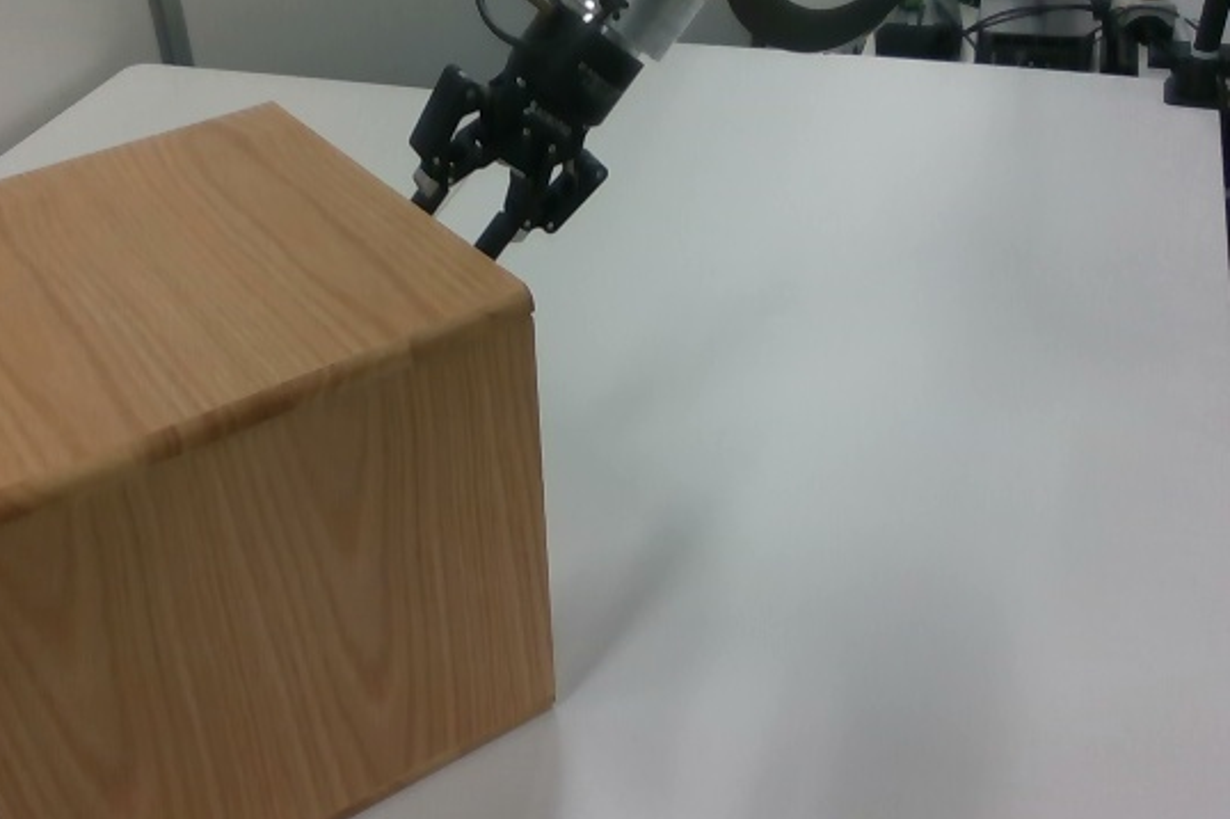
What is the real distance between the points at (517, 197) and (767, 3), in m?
0.253
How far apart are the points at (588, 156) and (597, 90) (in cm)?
7.7
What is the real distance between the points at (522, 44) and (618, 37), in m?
0.061
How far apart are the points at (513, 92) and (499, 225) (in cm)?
10.7
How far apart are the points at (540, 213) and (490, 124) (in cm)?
8.7
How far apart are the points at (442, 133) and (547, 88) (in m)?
0.071
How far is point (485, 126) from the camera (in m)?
0.883
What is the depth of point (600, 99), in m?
0.868
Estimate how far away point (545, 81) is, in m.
0.857
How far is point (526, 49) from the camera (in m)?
0.864
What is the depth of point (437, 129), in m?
0.863
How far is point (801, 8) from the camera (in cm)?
73.2
